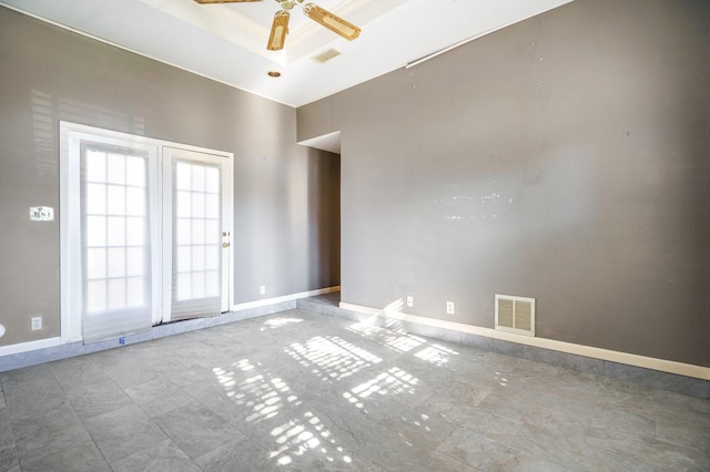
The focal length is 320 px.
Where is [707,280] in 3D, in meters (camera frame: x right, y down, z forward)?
(2.49, 0.32, 2.26)

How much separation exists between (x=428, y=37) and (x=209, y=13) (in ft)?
7.30

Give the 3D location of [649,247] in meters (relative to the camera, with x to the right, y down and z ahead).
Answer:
(2.26, 0.09, 2.45)

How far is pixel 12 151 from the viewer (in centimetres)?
288

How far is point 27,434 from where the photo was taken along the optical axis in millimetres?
1870

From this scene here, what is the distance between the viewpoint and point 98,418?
204 cm

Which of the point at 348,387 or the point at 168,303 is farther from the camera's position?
the point at 168,303

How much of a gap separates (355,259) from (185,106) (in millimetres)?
2919

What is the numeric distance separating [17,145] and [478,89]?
14.5 ft

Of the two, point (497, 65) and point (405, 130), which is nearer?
point (497, 65)

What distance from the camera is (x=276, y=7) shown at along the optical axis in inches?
129

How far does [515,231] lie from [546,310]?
0.77 metres

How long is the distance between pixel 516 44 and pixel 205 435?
13.1ft

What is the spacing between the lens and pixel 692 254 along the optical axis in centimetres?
230

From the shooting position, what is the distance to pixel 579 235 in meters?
2.72

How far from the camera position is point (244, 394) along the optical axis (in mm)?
2342

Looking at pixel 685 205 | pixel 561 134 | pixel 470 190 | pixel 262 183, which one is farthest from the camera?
pixel 262 183

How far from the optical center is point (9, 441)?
181 cm

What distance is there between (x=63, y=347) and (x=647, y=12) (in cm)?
582

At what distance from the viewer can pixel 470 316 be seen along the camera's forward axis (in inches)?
131

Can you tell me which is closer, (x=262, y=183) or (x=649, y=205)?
(x=649, y=205)

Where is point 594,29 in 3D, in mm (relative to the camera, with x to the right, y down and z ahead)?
(1985, -1718, 2650)

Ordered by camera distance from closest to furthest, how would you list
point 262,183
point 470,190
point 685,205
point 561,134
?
point 685,205 → point 561,134 → point 470,190 → point 262,183
